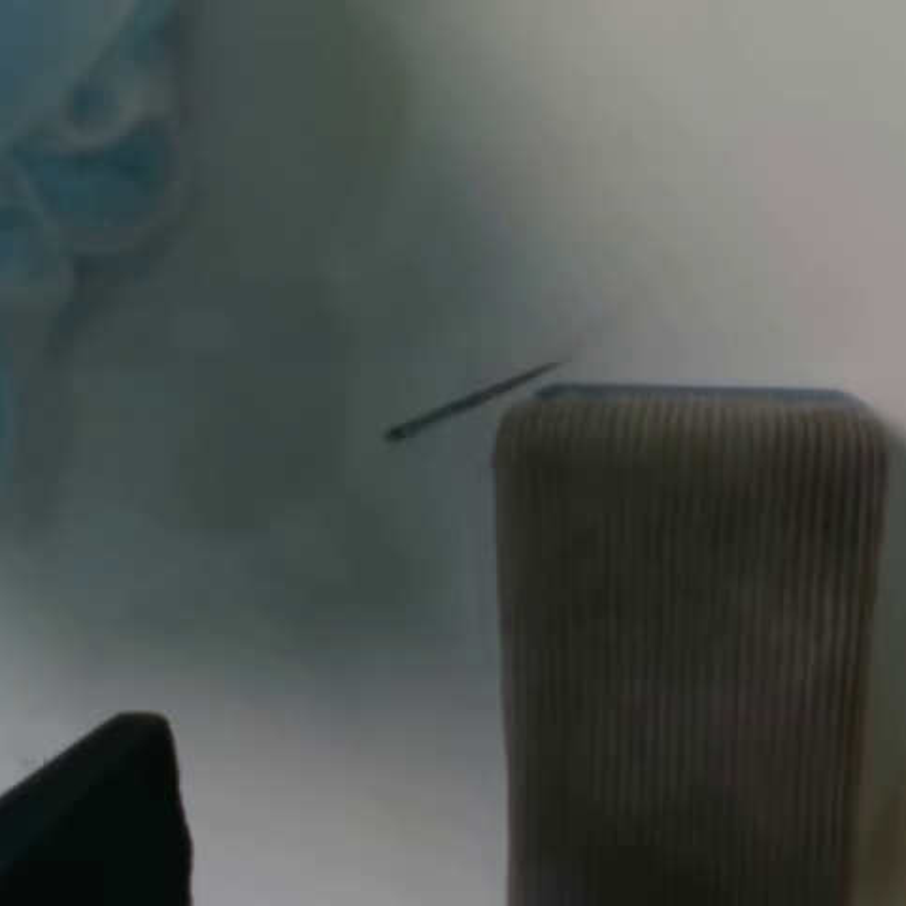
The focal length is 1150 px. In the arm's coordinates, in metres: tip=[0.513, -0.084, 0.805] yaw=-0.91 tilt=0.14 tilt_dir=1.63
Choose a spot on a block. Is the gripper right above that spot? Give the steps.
Block: at (691, 644)
Going straight down, the gripper lands at: (638, 554)
Error right in the image ≈ 0.008 m
Error up in the image ≈ -0.014 m
Image right, in the arm's axes = (cos(yaw), sin(yaw)) = (cos(-0.91), sin(-0.91)) = (0.614, -0.790)
Image up, in the arm's axes = (-sin(yaw), cos(yaw)) = (0.790, 0.614)
Move = error right × image right + error up × image up = 0.008 × (0.614, -0.790) + (-0.014) × (0.790, 0.614) = (-0.006, -0.015) m
Target = tip + move = (0.513, -0.084) + (-0.006, -0.015) = (0.507, -0.099) m
Length of the move = √((-0.006)² + (-0.015)²) = 0.016 m
Lined up (within 0.02 m)? 0.016 < 0.02, so yes
